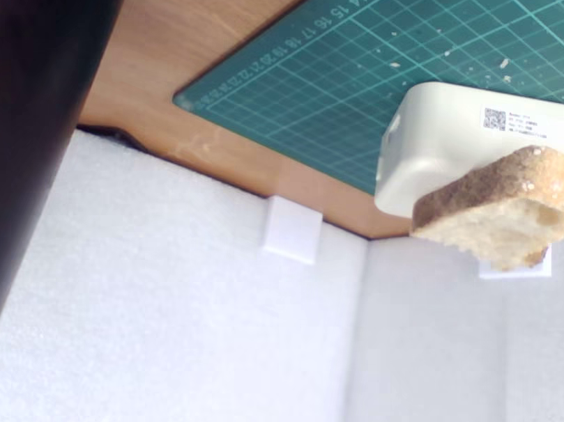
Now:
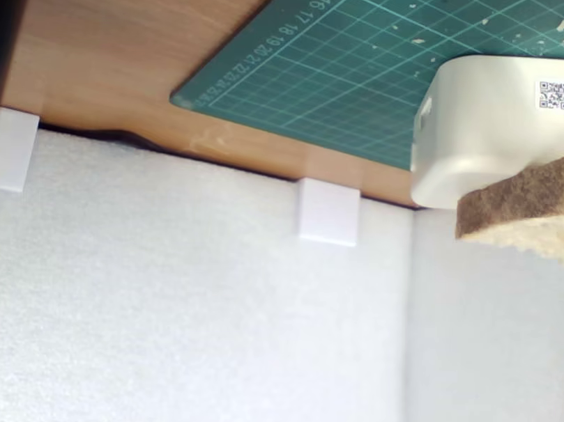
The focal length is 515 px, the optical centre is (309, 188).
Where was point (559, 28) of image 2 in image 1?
[501, 66]
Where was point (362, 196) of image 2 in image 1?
[324, 219]
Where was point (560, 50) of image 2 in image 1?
[501, 85]
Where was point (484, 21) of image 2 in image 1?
[446, 54]
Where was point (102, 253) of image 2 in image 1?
[81, 237]
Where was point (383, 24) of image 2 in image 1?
[369, 46]
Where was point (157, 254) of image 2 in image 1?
[132, 246]
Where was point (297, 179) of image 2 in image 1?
[267, 196]
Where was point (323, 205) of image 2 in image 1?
[289, 222]
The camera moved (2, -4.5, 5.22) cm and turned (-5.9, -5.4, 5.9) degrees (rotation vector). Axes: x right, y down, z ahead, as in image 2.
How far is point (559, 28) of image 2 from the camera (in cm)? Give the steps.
In image 1: (501, 66)
Lens distortion: small
Corrected for the turn = (501, 66) rotated by (5.9, 5.4, -5.9) degrees = (548, -21)
Parallax in y = -21 − 28 = -49 px
Pixels from centre = -21 − 188 = -209 px
Depth = (focal length × move down − pixels from centre × move ahead) / parallax = (515 × (-4.5) − (-209) × 5.22) / (-49) = (-2317.5 − (-1090.98)) / (-49) = -1226.52 / (-49) = 25.0 cm
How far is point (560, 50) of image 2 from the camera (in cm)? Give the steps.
In image 1: (501, 85)
Lens distortion: small
Corrected for the turn = (501, 85) rotated by (5.9, 5.4, -5.9) degrees = (550, 0)
Parallax in y = 0 − 50 = -50 px
Pixels from centre = 0 − 188 = -188 px
Depth = (focal length × move down − pixels from centre × move ahead) / parallax = (515 × (-4.5) − (-188) × 5.22) / (-50) = (-2317.5 − (-981.36)) / (-50) = -1336.14 / (-50) = 26.7 cm
